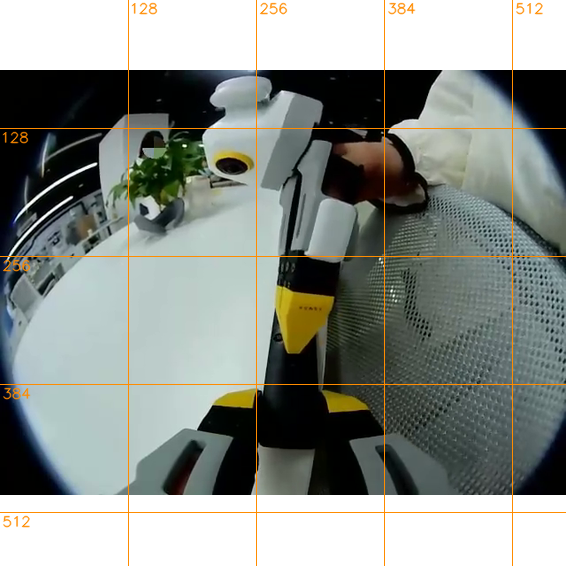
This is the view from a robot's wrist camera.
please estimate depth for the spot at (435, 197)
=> 11.9 cm.
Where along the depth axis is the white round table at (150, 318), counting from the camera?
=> 18.8 cm.
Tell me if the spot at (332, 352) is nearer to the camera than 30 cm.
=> Yes.
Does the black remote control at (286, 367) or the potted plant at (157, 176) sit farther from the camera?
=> The potted plant.
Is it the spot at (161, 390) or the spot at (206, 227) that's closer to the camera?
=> The spot at (161, 390).
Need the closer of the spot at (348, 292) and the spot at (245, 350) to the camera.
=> The spot at (245, 350).
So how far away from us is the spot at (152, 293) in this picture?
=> 22.5 cm.
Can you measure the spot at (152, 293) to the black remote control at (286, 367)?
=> 24.5 cm.
